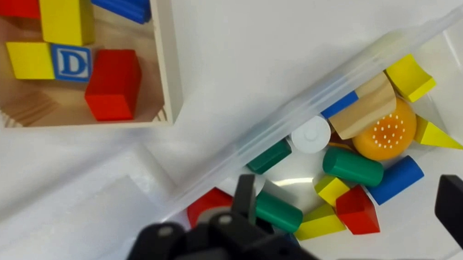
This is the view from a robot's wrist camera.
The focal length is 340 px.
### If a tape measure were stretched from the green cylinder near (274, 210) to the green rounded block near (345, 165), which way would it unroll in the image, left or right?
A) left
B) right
B)

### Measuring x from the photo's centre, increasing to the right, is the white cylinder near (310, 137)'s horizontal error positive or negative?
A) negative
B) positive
B)

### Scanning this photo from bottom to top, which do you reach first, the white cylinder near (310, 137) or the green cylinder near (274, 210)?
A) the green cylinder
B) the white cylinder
A)

